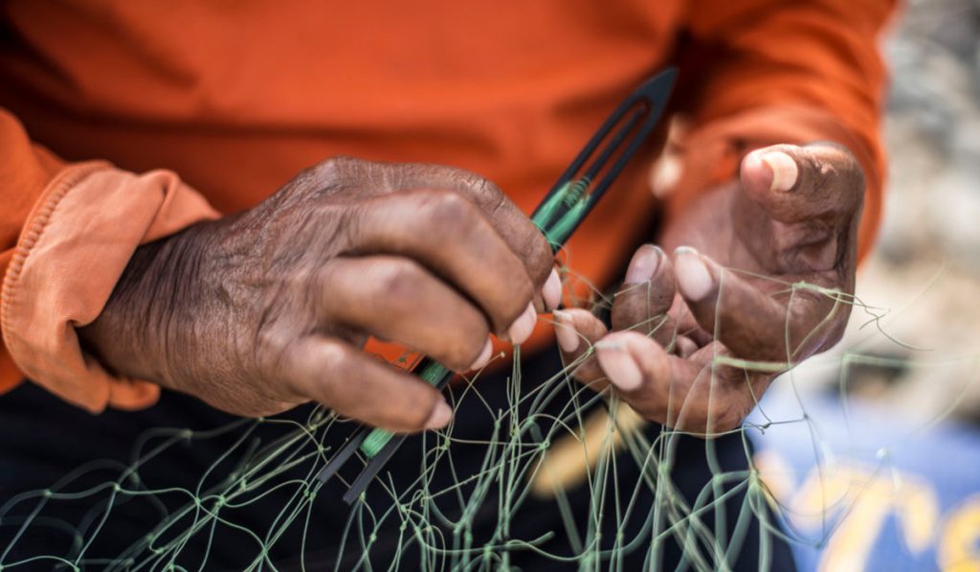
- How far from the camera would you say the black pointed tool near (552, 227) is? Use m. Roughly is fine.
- Its depth is about 0.35 m.
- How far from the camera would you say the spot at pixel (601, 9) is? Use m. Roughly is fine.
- Its depth is about 0.45 m.
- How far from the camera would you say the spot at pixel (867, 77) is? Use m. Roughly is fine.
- Its depth is about 0.49 m.
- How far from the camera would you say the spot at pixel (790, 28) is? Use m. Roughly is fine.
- Its depth is about 0.49 m.
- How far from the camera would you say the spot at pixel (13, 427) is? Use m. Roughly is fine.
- Its depth is about 0.41 m.
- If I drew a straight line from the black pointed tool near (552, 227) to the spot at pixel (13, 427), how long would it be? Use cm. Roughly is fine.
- Best guess: 21 cm.
